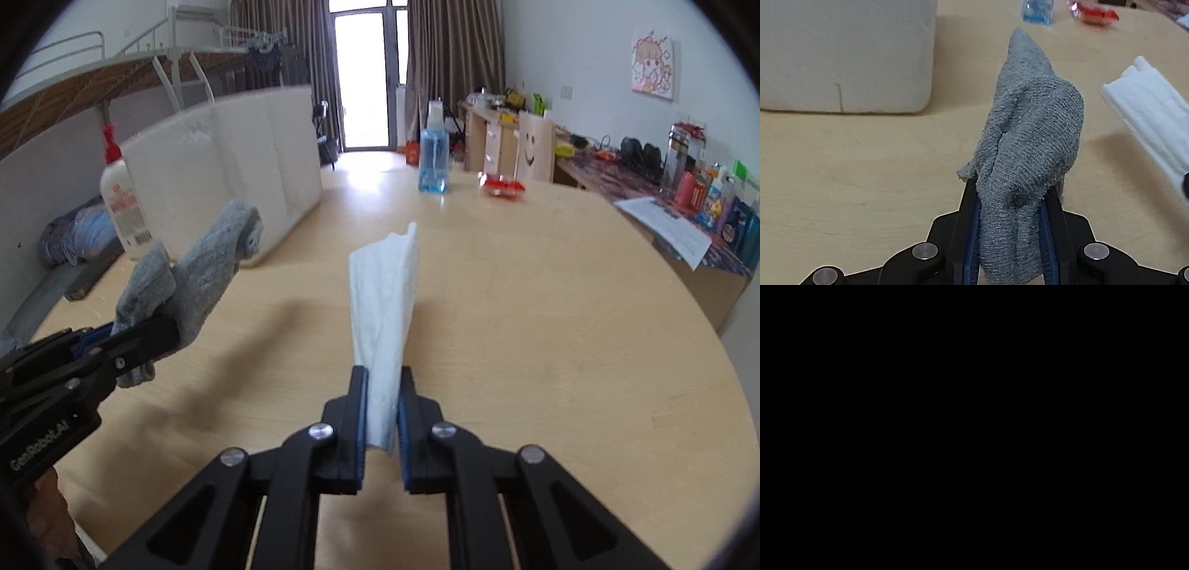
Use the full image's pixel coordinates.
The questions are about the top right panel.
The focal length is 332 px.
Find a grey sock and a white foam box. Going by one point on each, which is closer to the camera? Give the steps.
Grey sock: pixel (1028, 148), depth: about 10.0 cm
White foam box: pixel (828, 3), depth: about 18.4 cm
Depths: 10.0 < 18.4
Answer: grey sock
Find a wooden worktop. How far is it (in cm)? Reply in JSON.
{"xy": [791, 212], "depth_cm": 15.9}
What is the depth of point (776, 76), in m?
0.20
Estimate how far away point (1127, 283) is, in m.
0.06
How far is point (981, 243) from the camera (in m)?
0.10
